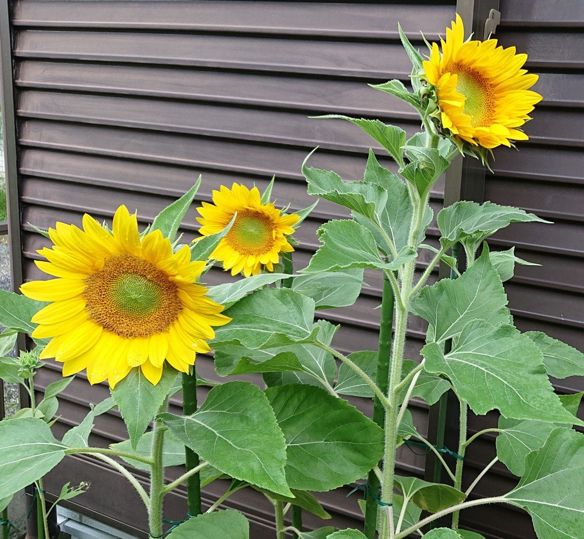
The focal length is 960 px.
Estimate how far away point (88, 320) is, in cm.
117.3
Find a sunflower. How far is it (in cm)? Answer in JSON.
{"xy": [120, 302], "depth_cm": 116.7}
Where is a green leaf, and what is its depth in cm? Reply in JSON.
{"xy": [236, 435], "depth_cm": 116.7}
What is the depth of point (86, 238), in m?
1.125
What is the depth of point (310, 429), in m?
1.275
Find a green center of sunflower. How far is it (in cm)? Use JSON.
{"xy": [131, 297], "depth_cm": 116.2}
